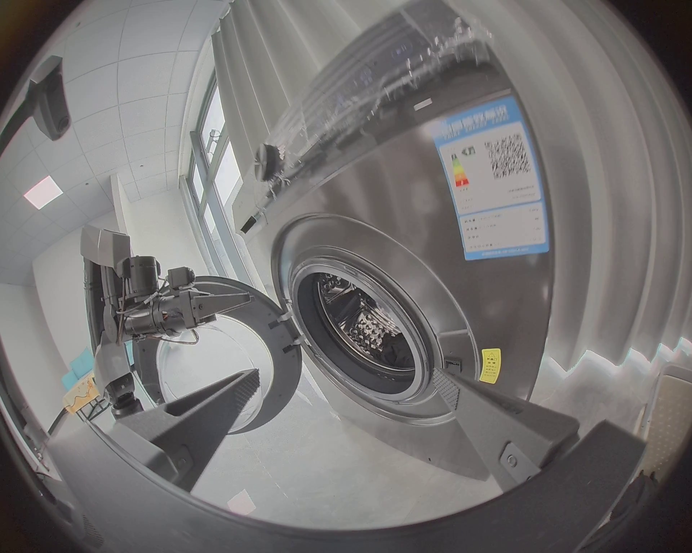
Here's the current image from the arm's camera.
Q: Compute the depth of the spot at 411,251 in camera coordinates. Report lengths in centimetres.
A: 17.2 centimetres.
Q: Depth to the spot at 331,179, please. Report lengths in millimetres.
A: 192 millimetres.
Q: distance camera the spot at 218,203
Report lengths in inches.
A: 84.4 inches.
